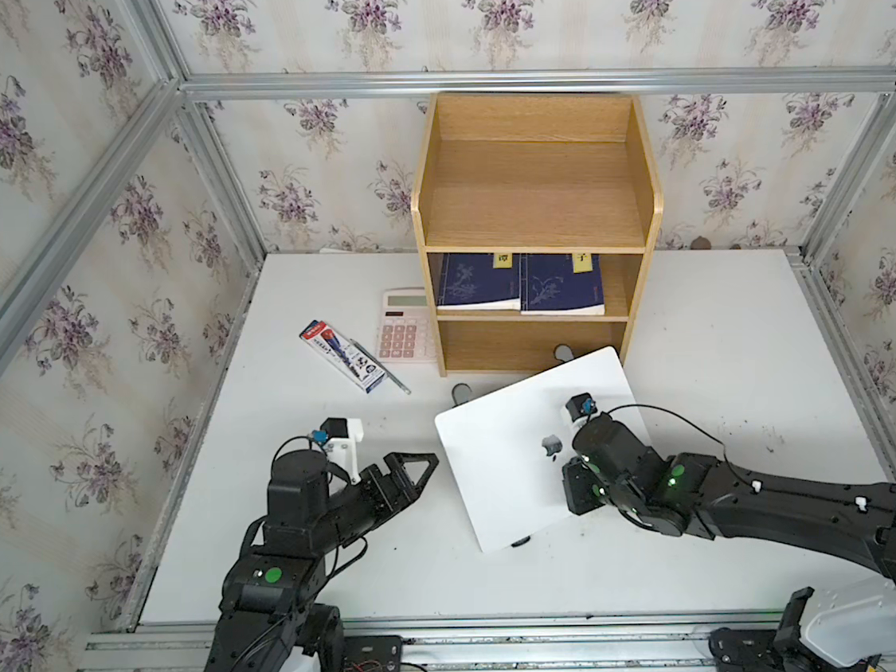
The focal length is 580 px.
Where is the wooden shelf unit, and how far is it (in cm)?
(537, 215), 83.5 cm
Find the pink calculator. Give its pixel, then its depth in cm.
(405, 335), 106.7 cm
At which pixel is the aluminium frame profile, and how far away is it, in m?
(179, 89), 0.941 m
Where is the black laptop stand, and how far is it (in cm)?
(461, 393), 87.0 cm
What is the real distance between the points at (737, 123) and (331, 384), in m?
0.878
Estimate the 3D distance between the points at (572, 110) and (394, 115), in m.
0.333
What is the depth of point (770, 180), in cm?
115.6
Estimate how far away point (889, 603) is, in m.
0.514
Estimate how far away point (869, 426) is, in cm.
99.4
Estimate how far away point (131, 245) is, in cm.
87.3
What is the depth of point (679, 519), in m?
0.607
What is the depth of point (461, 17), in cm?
91.2
